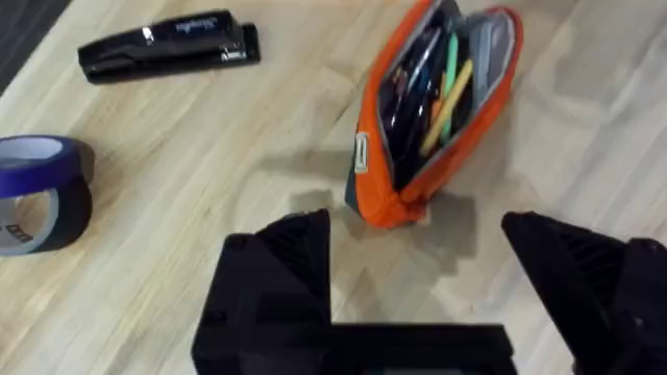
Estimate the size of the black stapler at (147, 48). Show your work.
Physical size ≈ 17.5 cm
Endpoints: (79, 58), (256, 34)
Size in pixels = sqrt((256 - 79)^2 + (58 - 34)^2) = 179 px
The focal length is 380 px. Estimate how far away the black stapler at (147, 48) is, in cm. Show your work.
Distance from the camera = focal length * physical size / size in pixels = 380 * 17.5 / 179 = 37.2 cm
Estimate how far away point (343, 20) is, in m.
0.406
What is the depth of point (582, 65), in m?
0.396
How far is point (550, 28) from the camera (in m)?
0.399
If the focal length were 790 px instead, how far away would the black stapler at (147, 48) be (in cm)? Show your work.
Distance from the camera = focal length * physical size / size in pixels = 790 * 17.5 / 179 = 77.2 cm
